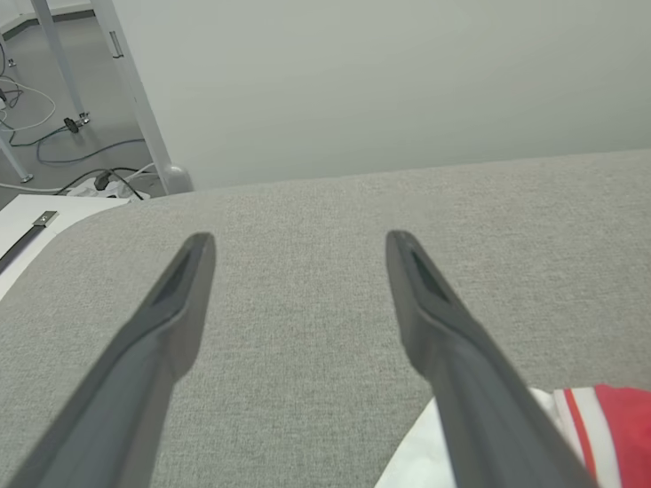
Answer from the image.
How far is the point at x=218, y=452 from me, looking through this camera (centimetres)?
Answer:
22.5
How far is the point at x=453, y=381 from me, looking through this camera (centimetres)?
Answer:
7.4
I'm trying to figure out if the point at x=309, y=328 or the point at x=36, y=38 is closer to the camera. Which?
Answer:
point at x=309, y=328
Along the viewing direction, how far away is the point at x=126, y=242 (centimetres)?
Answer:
36.6
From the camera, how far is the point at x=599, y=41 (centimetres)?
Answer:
52.0
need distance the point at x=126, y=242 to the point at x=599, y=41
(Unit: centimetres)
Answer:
57.3
